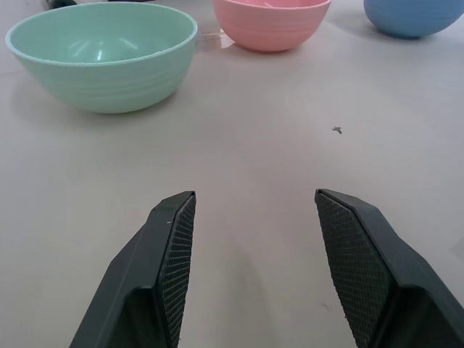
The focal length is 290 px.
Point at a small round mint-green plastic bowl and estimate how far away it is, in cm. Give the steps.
Position in the image: (110, 69)
Edges: (17, 57), (192, 57)
Span in the image = 192 - 17 = 175 px
Actual span: about 11.6 cm
Depth = focal length * actual span / span in the image = 290 * 11.6 / 175 = 19.2 cm
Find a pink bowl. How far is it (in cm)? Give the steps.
Position in the image: (268, 25)
Edges: (220, 25), (318, 25)
Span in the image = 318 - 220 = 98 px
Actual span: about 10.7 cm
Depth = focal length * actual span / span in the image = 290 * 10.7 / 98 = 31.7 cm
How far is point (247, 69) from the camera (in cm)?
30.1
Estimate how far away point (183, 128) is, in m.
0.219
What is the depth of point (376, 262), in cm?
6.3
